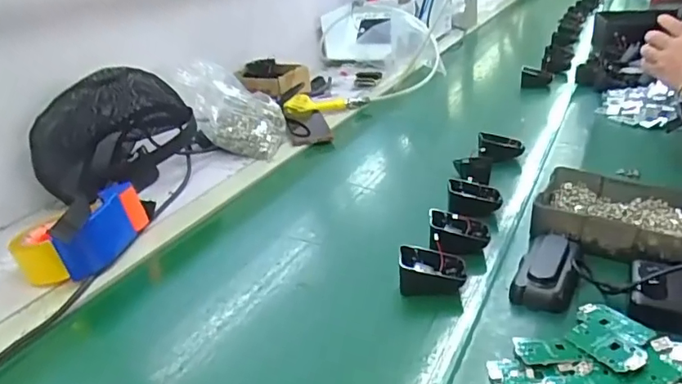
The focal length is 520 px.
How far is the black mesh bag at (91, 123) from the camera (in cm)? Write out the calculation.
Endpoints: (41, 184), (157, 76)
Actual size ≈ 25.2 cm
Size in the image = sqrt((157 - 41)^2 + (184 - 76)^2) = 158 px
Depth = focal length * actual size / size in the image = 520 * 25.2 / 158 = 82.9 cm
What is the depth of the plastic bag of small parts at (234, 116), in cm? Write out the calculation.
Endpoints: (169, 75), (280, 146)
Actual size ≈ 24.0 cm
Size in the image = sqrt((280 - 169)^2 + (146 - 75)^2) = 132 px
Depth = focal length * actual size / size in the image = 520 * 24.0 / 132 = 94.5 cm
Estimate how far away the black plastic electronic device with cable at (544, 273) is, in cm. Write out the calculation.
Endpoints: (560, 234), (534, 310)
Actual size ≈ 7.9 cm
Size in the image = sqrt((560 - 534)^2 + (310 - 234)^2) = 80 px
Depth = focal length * actual size / size in the image = 520 * 7.9 / 80 = 51.4 cm
